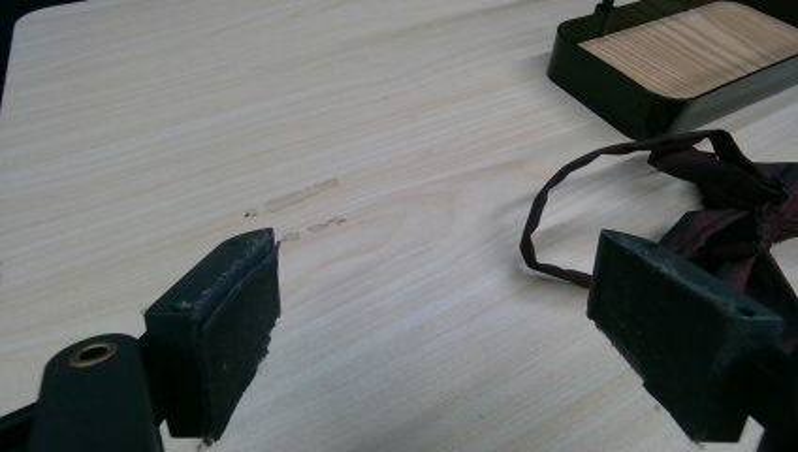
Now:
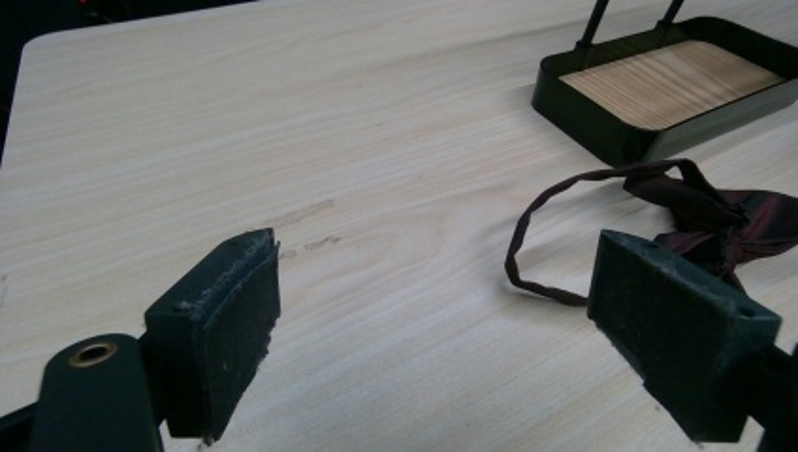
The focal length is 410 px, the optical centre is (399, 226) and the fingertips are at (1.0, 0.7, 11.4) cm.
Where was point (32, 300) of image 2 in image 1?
[29, 287]
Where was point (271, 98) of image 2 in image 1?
[272, 73]
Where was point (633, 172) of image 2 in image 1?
[659, 145]
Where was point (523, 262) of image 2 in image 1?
[540, 242]
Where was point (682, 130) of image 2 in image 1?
[712, 99]
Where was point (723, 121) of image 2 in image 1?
[758, 87]
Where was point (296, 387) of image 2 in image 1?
[301, 376]
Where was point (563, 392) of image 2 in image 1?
[583, 381]
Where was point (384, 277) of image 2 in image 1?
[392, 260]
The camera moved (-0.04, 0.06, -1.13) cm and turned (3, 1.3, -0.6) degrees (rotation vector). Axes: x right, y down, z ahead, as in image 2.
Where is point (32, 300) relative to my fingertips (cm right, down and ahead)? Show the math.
Same point in image 1: (29, 287)
Lens distortion: small
With the camera's turn undone = (29, 287) rotated by (-3, -1.3, 0.6) degrees = (7, 307)
Disparity in x = 7 − 32 = -25 px
Pixels from centre = 7 − 399 = -392 px
Depth = (focal length × move right − pixels from centre × move ahead) / disparity = (410 × (-0.04) − (-392) × (-1.13)) / (-25) = (-16.4 − 442.96) / (-25) = -459.36 / (-25) = 18.4 cm
Right of the camera ≈ -16.6 cm
Down from the camera ≈ 3.4 cm
From the fingertips = (right, down, depth) − fingertips = (-16.6, 3.4, 18.4) − (1.0, 0.7, 11.4) = (-17.6, 2.7, 7.0) cm
Between the fingers? no
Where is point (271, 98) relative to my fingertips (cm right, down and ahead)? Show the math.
Same point in image 1: (272, 73)
Lens distortion: small
With the camera's turn undone = (272, 73) rotated by (-3, -1.3, 0.6) degrees = (266, 95)
Disparity in x = 266 − 271 = -5 px, too small to triangulate
Depth by eye ≈ 30.1 cm
Right of the camera = (x − centre x) × depth / focal length = (271 − 399) × 30.1 / 410 = -9.4 cm
Down from the camera = (y − centre y) × depth / focal length = (98 − 226) × 30.1 / 410 = -9.4 cm
From the fingertips = (right, down, depth) − fingertips = (-9.4, -9.4, 30.1) − (1.0, 0.7, 11.4) = (-10.4, -10.1, 18.7) cm
Between the fingers? no
